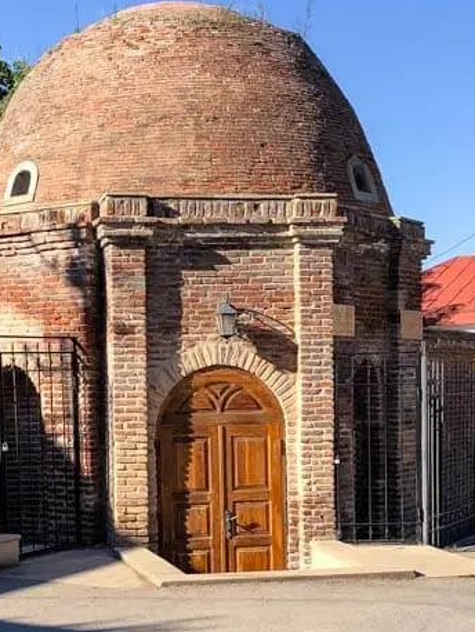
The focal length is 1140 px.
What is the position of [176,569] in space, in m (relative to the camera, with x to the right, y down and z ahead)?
(-0.61, 2.54, 11.33)

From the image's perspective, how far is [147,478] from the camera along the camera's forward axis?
12745mm

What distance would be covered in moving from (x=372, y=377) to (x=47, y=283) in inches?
171

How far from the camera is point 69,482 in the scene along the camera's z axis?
43.5ft

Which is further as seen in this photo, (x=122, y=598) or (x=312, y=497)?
(x=312, y=497)

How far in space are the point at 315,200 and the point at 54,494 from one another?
4598mm

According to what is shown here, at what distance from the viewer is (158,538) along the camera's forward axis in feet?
42.4

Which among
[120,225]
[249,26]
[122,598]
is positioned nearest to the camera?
[122,598]

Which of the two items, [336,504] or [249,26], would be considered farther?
[249,26]

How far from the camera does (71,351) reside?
1333cm

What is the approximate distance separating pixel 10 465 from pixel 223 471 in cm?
263

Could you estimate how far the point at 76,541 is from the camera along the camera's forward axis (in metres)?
13.1

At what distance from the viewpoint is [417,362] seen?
1527 centimetres

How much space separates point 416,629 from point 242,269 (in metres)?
5.54

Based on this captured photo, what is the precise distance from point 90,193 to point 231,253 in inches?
83.7

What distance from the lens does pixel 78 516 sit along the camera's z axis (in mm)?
13178

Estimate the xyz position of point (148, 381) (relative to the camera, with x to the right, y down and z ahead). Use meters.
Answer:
(-1.01, 0.74, 12.86)

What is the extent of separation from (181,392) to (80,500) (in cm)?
174

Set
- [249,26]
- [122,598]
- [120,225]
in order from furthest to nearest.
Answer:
1. [249,26]
2. [120,225]
3. [122,598]

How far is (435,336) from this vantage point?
1649cm

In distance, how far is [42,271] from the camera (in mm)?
13656

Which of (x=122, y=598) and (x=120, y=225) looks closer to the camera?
(x=122, y=598)

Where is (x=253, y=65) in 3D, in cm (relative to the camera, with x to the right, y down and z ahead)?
(20, -327, 1528)
